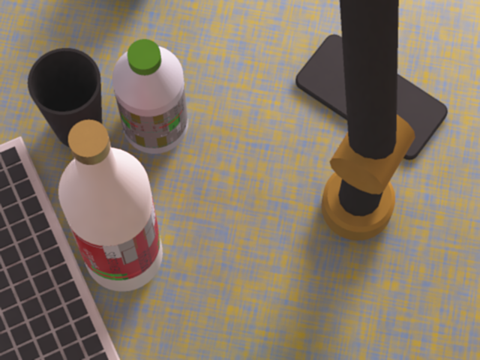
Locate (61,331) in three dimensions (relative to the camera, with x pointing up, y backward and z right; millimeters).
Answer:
(-143, -1165, -168)

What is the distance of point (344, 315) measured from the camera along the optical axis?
1188 mm

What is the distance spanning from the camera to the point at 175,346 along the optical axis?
117.8 centimetres

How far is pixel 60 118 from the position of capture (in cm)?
115.2

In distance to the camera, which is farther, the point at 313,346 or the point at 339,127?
the point at 339,127

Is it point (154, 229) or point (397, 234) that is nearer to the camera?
point (154, 229)

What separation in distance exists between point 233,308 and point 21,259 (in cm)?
21.0

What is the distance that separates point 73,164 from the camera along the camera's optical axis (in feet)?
3.317

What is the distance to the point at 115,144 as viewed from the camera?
1.249 meters

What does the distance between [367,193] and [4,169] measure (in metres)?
0.362

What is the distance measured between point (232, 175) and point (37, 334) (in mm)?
246

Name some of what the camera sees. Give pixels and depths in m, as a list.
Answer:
- bottle (151, 97): 1.132 m

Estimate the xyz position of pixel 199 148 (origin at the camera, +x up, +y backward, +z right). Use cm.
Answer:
(3.1, -124.7, -4.1)

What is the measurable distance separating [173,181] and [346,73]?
343mm

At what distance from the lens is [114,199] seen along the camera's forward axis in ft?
3.270

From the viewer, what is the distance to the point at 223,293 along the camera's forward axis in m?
1.196

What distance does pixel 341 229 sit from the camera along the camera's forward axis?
3.906 feet
